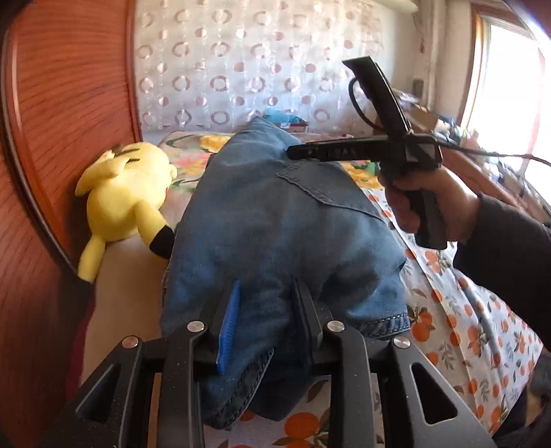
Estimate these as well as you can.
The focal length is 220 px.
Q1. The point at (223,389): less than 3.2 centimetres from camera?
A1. no

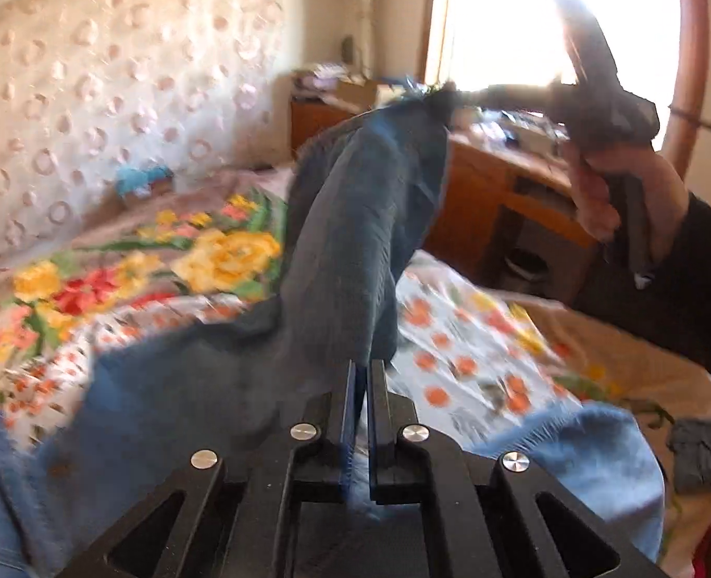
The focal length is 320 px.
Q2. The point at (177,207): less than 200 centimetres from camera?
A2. yes

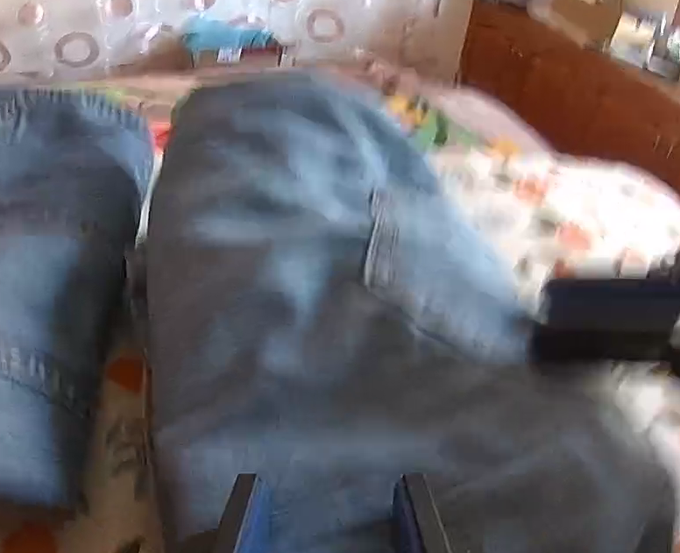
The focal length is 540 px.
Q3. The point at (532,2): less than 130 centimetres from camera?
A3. no

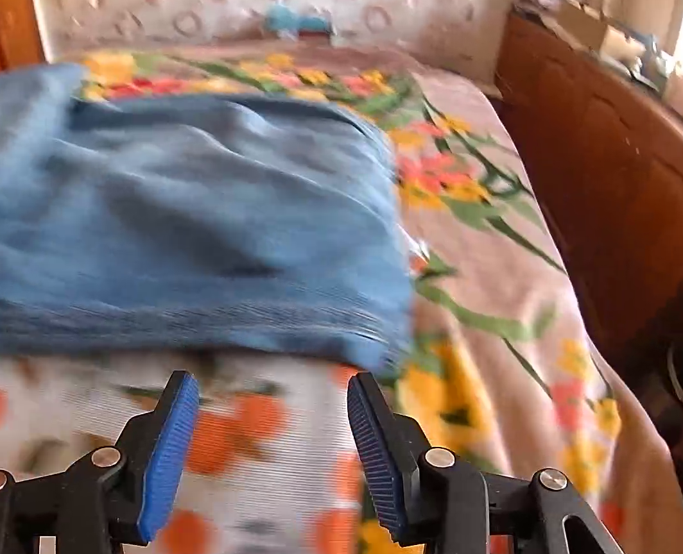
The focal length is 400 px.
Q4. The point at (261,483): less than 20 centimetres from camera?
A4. yes

